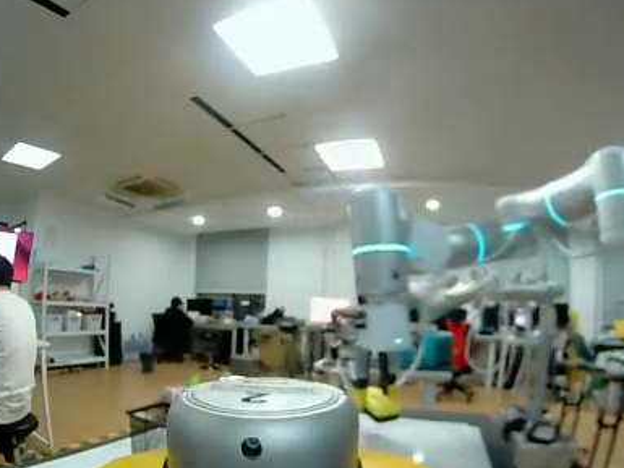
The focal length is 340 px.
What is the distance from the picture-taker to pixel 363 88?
2467 millimetres

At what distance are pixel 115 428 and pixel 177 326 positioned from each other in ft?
10.58

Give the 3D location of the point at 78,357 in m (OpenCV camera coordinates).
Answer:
(-3.276, 1.606, 3.786)

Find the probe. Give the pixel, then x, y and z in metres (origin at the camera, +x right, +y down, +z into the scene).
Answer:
(261, 441), at (-0.010, 0.043, 0.062)

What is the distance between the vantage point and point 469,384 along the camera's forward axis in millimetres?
4166

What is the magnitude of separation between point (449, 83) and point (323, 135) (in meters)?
1.34

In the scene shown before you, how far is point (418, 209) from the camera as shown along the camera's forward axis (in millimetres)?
4801

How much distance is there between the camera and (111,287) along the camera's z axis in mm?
4682

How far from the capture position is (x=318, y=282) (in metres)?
5.45

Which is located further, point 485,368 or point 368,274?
point 485,368

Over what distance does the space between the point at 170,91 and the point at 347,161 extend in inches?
78.06

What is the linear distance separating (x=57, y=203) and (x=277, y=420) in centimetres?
549.6

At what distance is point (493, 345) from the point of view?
4237 mm

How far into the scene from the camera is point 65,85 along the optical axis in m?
1.97

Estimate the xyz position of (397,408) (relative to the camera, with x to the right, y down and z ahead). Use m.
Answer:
(0.162, 0.303, 0.543)

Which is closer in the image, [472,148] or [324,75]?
[324,75]

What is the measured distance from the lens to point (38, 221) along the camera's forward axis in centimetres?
377.6

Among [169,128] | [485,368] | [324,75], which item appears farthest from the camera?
[485,368]
